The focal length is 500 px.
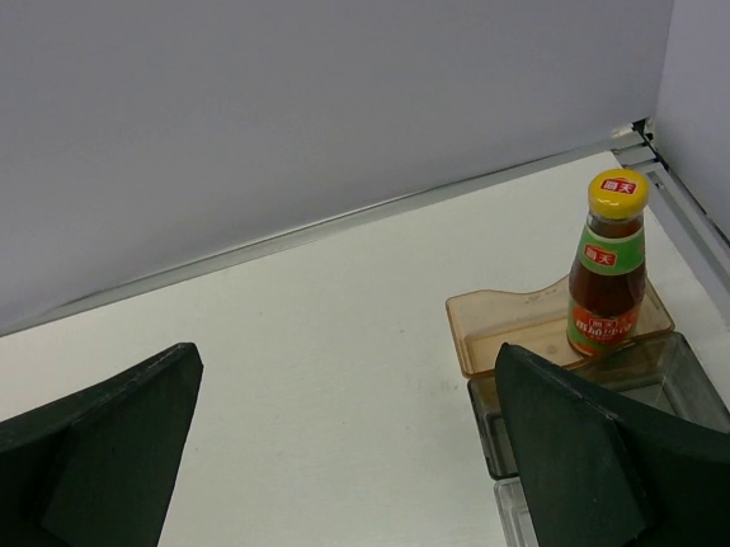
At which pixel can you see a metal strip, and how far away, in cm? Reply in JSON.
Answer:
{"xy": [324, 229], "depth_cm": 65.5}

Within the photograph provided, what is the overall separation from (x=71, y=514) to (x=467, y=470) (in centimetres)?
38.2

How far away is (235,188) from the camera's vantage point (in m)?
0.617

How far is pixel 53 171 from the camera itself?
22.29 inches

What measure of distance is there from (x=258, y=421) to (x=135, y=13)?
404 millimetres

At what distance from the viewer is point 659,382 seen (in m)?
0.410

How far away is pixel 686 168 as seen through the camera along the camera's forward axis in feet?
1.834

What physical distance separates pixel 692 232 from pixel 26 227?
0.776 metres

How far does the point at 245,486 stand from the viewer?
18.29 inches

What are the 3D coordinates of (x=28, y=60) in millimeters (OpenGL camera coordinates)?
(-323, 205, -466)

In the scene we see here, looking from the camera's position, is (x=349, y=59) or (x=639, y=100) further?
(x=639, y=100)

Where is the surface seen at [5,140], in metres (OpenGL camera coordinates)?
(-0.393, 0.146, -0.528)

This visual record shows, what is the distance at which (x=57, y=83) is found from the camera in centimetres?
48.7

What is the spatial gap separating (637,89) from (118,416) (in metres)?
0.636

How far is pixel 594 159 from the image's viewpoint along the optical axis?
579mm

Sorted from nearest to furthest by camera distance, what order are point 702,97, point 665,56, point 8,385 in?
point 702,97 < point 665,56 < point 8,385

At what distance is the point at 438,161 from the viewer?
619mm

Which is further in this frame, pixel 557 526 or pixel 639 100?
pixel 639 100
